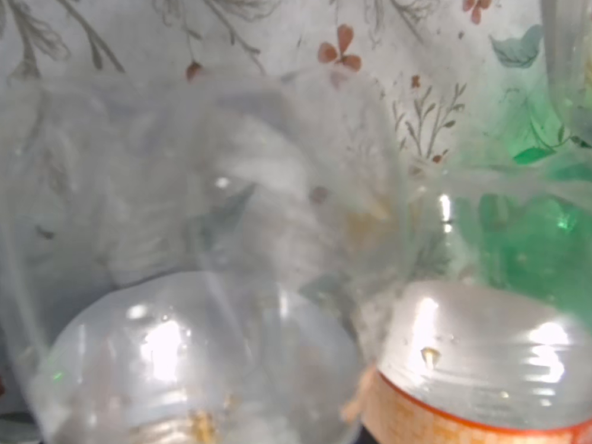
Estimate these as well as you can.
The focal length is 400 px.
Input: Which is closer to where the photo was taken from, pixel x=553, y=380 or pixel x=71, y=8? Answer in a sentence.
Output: Pixel x=71, y=8 is nearer the lens.
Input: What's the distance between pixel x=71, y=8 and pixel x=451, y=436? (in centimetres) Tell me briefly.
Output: 12.2 centimeters or so.
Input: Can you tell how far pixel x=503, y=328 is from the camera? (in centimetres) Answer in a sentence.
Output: The camera is 9.1 centimeters from pixel x=503, y=328.
